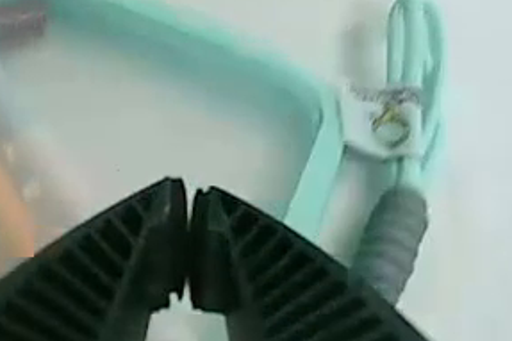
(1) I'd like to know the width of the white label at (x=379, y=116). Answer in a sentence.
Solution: It's about 2.6 centimetres across.
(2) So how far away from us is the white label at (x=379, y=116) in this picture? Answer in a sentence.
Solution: It's roughly 27.9 centimetres from the lens.
